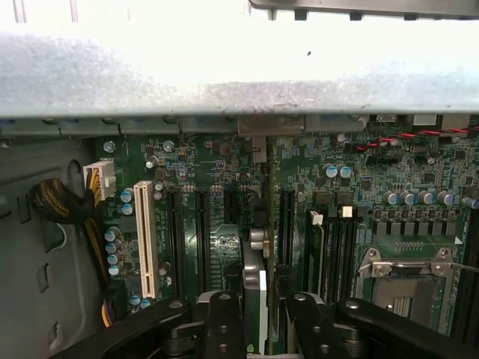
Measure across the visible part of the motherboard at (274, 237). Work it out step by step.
True size ~ 27.3 cm
Edges: (106, 251), (469, 223)
Apparent size = sqrt((469 - 106)**2 + (251 - 223)**2) = 364 px
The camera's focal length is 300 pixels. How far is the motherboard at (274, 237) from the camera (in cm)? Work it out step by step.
Distance = focal length * true size / apparent size = 300 * 27.3 / 364 = 22.5 cm
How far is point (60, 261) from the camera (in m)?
0.18
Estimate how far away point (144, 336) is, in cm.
8.5
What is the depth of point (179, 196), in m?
0.21
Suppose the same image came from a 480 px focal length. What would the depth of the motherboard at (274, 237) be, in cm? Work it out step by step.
Distance = focal length * true size / apparent size = 480 * 27.3 / 364 = 36.0 cm
